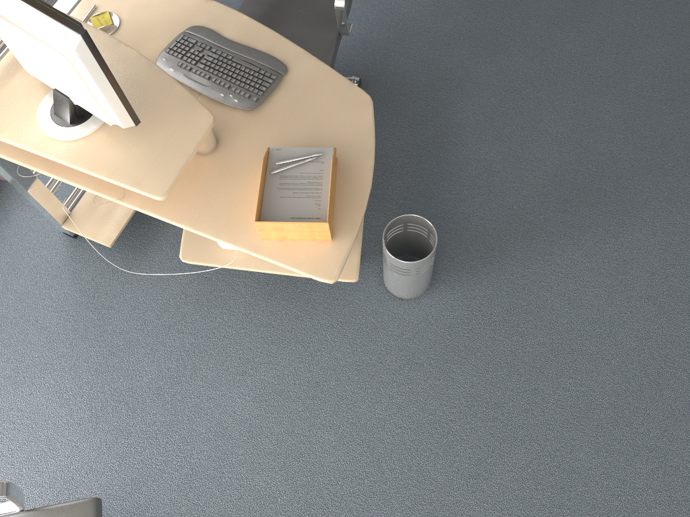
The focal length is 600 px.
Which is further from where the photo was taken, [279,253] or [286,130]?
[286,130]

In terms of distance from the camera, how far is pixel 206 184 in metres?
2.00

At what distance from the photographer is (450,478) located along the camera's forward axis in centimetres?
224

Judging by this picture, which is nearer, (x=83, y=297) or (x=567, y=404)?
(x=567, y=404)

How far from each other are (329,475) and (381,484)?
7.9 inches

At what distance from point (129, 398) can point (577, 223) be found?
206cm

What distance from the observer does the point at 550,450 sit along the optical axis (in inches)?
88.9

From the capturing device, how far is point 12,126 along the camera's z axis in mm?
1955

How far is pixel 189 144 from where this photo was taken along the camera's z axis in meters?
1.88

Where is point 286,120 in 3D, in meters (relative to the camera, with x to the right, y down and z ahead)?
(-0.20, -0.48, 2.09)

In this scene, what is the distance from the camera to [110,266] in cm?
272

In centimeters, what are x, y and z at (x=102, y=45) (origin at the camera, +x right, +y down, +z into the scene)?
(-85, -74, 209)

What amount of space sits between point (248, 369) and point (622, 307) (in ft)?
5.16

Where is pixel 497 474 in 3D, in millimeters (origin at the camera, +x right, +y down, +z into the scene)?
(571, 807, 2234)

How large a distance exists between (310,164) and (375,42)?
1559mm

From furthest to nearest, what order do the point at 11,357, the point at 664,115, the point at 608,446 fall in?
1. the point at 664,115
2. the point at 11,357
3. the point at 608,446

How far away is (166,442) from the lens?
2364 mm

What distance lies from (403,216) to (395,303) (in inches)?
16.8

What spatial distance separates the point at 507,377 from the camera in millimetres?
2386

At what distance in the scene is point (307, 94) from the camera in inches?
84.0

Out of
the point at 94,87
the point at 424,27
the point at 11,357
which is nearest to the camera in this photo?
the point at 94,87

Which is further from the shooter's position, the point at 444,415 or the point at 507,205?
the point at 507,205

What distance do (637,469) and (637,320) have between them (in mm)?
590
